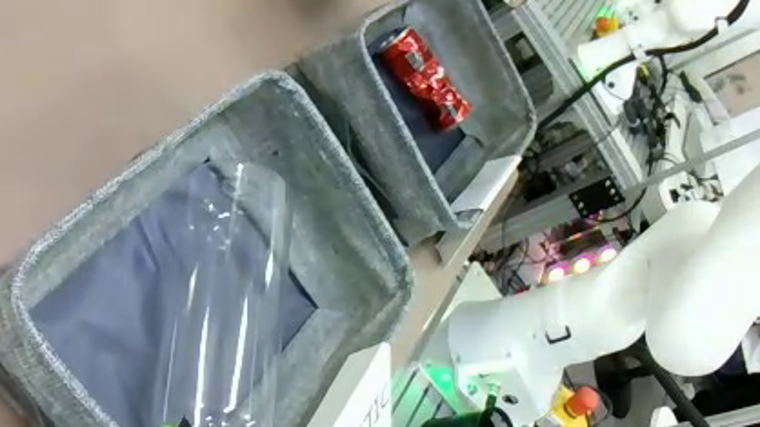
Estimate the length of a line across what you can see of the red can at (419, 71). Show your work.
Real size ≈ 13.4 cm
Opposite edges: (390, 35), (461, 123)
Size in pixels = √((461 − 390)² + (123 − 35)²) = 113 px
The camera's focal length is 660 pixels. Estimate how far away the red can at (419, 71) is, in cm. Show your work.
Distance = focal length × real size ÷ size in pixels = 660 × 13.4 ÷ 113 = 78.3 cm
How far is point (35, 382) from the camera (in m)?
0.33
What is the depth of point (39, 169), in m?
0.44
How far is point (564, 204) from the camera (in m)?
1.95
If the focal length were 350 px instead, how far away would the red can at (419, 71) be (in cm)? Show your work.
Distance = focal length × real size ÷ size in pixels = 350 × 13.4 ÷ 113 = 41.5 cm
